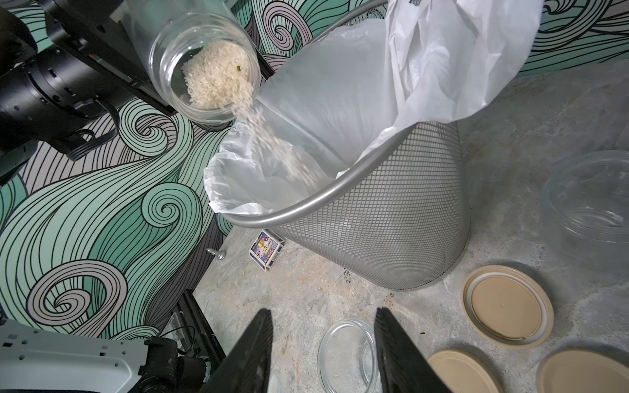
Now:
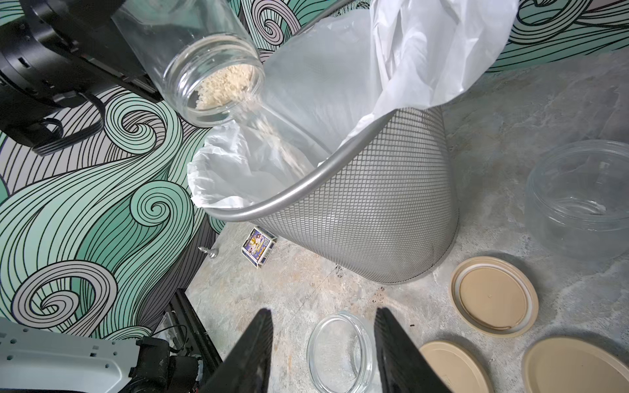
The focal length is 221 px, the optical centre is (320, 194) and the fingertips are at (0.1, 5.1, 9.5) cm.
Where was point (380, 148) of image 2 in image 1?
[399, 159]
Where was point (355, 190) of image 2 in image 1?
[373, 199]
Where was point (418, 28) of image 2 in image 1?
[440, 42]
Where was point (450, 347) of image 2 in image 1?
[462, 357]
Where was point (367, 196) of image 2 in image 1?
[384, 205]
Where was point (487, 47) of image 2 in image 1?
[509, 62]
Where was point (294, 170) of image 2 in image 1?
[306, 175]
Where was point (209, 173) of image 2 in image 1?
[225, 178]
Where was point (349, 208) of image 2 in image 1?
[365, 216]
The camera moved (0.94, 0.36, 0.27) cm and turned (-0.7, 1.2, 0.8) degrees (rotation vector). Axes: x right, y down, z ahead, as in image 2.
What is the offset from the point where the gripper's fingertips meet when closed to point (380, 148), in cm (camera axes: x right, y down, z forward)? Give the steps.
In image 1: (399, 159)
Lens distortion: small
With the camera's turn undone = (399, 159) rotated by (0.7, -1.2, -0.8) degrees = (393, 155)
Shift in x = 393 − 380 = 13 px
Pixels from centre = 393 − 320 = 73 px
Depth = (focal length × move right − pixels from centre × move ahead) ÷ shift = (221 × 0.94 − 73 × 0.27) ÷ 13 = (207.74 − 19.71) ÷ 13 = 188.03 ÷ 13 = 14.5 cm
Right of the camera ≈ 4.0 cm
Down from the camera ≈ -2.8 cm
From the fingertips = (right, down, depth) − fingertips = (4.0, -2.8, 14.5) − (0.1, 5.1, 9.5) = (3.9, -7.9, 5.0) cm
Between the fingers? no
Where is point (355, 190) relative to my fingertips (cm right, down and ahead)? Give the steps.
In image 1: (373, 199)
Lens distortion: small
With the camera's turn undone = (373, 199) rotated by (0.7, -1.2, -0.8) degrees = (368, 196)
Shift in x = 368 − 355 = 13 px
Pixels from centre = 368 − 320 = 48 px
Depth = (focal length × move right − pixels from centre × move ahead) ÷ shift = (221 × 0.94 − 48 × 0.27) ÷ 13 = (207.74 − 12.96) ÷ 13 = 194.78 ÷ 13 = 15.0 cm
Right of the camera = (x − centre x) × depth ÷ focal length = (355 − 320) × 15.0 ÷ 221 = 2.4 cm
Down from the camera = (y − centre y) × depth ÷ focal length = (190 − 194) × 15.0 ÷ 221 = -0.3 cm
From the fingertips = (right, down, depth) − fingertips = (2.4, -0.3, 15.0) − (0.1, 5.1, 9.5) = (2.3, -5.4, 5.5) cm
Between the fingers? no
